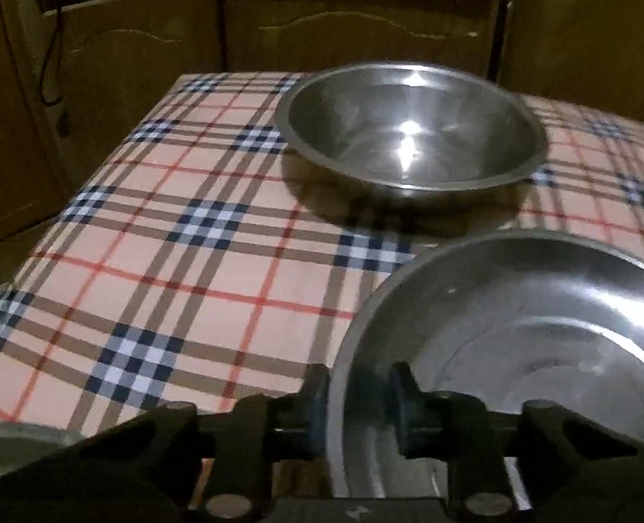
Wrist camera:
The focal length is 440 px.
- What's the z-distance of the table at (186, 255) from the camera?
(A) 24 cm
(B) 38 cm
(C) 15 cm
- (A) 24 cm
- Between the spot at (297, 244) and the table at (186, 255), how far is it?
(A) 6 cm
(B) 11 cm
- (A) 6 cm
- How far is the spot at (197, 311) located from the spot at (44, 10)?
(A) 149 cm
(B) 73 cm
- (B) 73 cm
